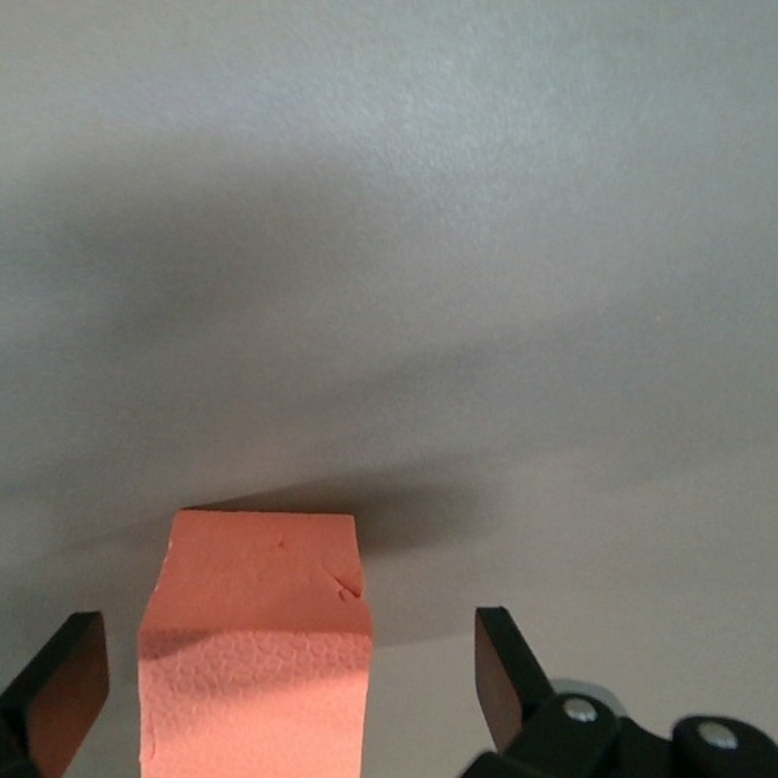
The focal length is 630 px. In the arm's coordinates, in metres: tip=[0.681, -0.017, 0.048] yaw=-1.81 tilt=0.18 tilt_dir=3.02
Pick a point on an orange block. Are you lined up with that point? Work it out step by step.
Orange block: pixel (256, 647)
Where the gripper would land: (291, 618)
Error right in the image ≈ -0.008 m
Error up in the image ≈ -0.004 m
Image right, in the arm's axes = (cos(yaw), sin(yaw)) = (cos(-1.81), sin(-1.81)) = (-0.237, -0.972)
Image up, in the arm's axes = (-sin(yaw), cos(yaw)) = (0.972, -0.237)
Move = error right × image right + error up × image up = -0.008 × (-0.237, -0.972) + (-0.004) × (0.972, -0.237) = (-0.002, 0.009) m
Target = tip + move = (0.681, -0.017) + (-0.002, 0.009) = (0.679, -0.008) m
Distance to move = √((-0.002)² + 0.009²) = 0.009 m
Lined up (within 0.02 m)? 0.009 < 0.02, so yes
